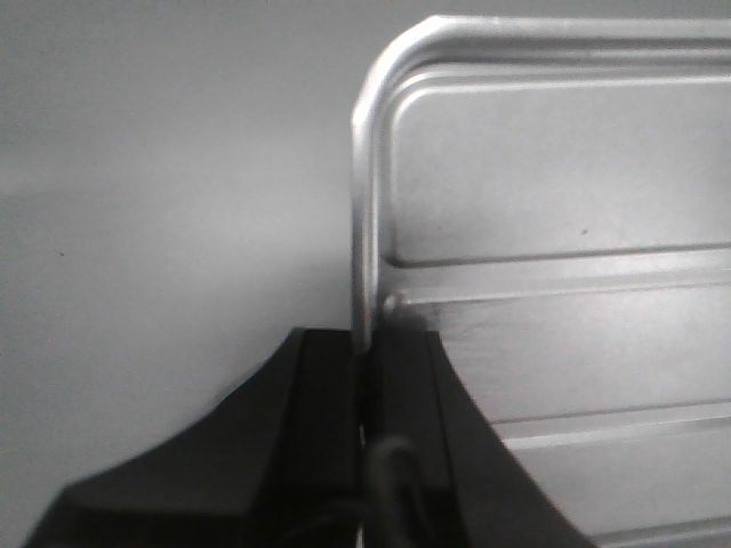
Q1. Point [378, 352] and point [420, 309]: distance (m)? Round it. Digits only.
A1. 0.03

Q2. camera to point [378, 352] distance pls
Measure in m. Round it. Digits only.
A2. 0.10

Q3. Along the viewing direction, how far away is point [428, 301] (m)? Round it. Digits only.
A3. 0.13

